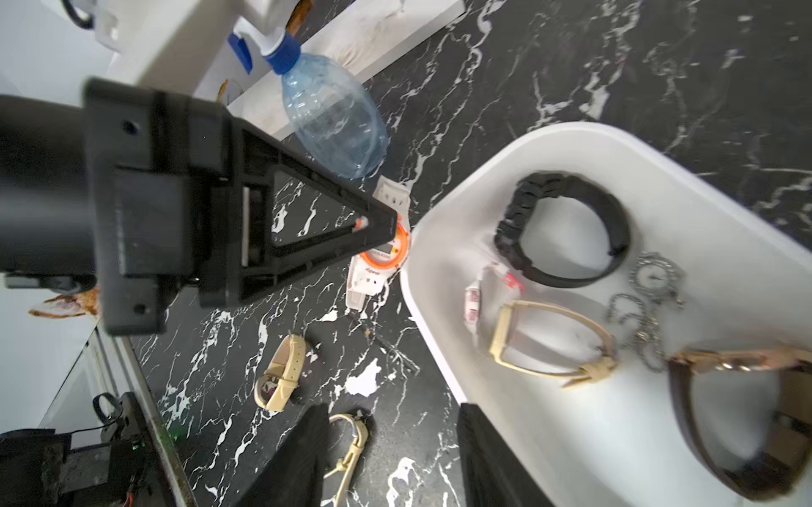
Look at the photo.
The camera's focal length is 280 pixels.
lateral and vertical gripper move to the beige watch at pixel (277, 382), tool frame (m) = 0.12 left / 0.15 down
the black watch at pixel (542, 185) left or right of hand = right
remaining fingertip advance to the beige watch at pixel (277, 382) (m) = 0.14
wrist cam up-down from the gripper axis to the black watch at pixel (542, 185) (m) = 0.04 up
